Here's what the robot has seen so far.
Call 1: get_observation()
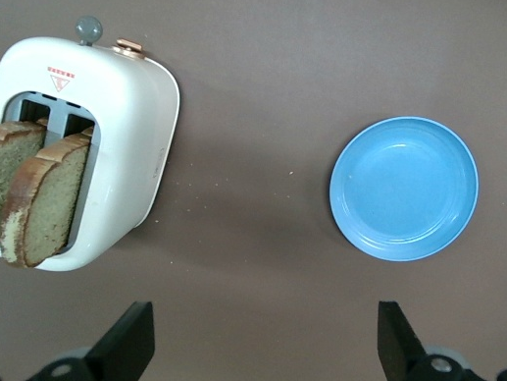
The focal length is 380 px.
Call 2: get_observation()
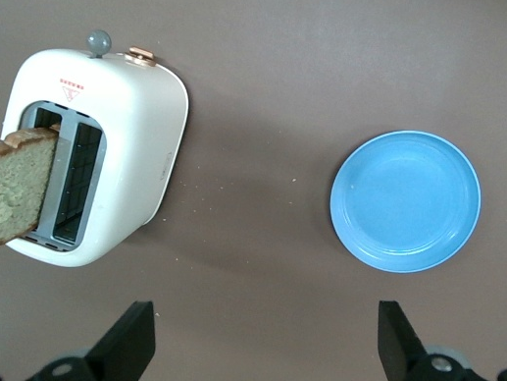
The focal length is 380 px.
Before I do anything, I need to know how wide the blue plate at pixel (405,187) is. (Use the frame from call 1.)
20.1cm
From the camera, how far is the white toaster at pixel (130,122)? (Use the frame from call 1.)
35.8cm
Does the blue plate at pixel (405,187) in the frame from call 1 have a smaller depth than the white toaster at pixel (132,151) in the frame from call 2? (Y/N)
N
